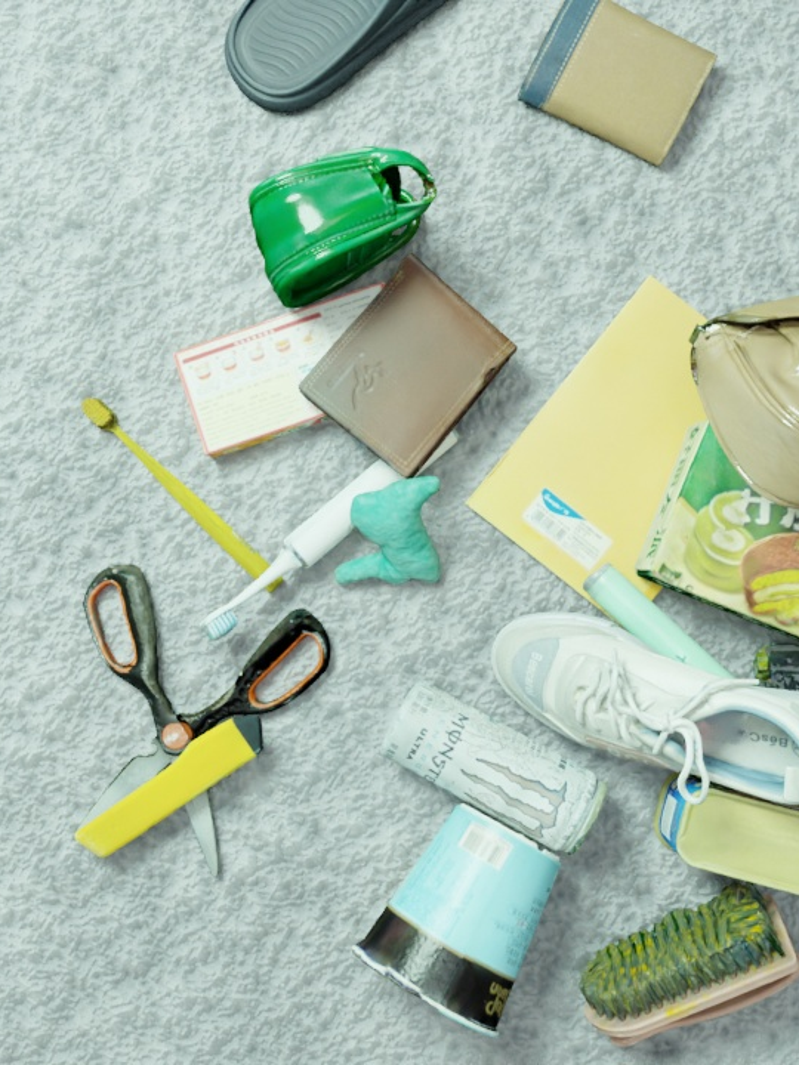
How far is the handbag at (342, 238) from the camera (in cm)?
90.1
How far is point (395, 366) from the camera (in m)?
0.900
